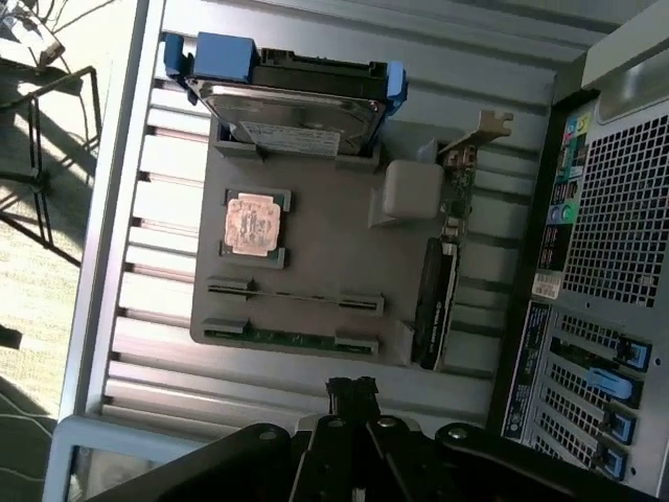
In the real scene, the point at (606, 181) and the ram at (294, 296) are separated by 237mm, point to point.
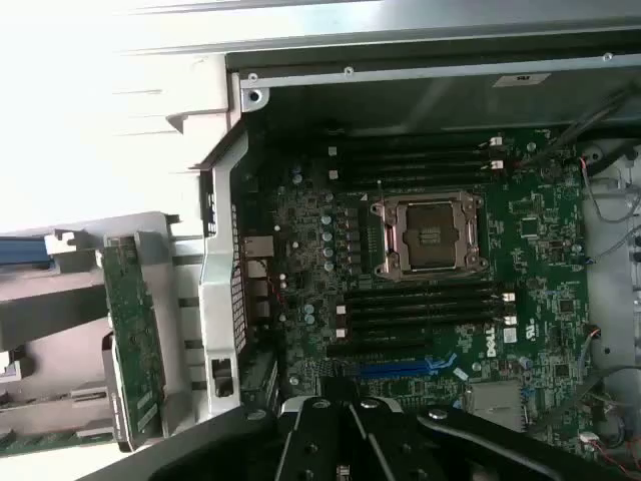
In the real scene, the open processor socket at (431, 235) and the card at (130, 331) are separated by 265mm, point to point.
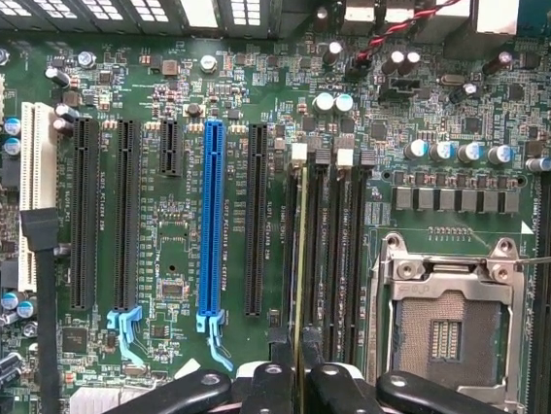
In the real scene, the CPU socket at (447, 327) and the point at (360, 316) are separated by 44mm, point to point.
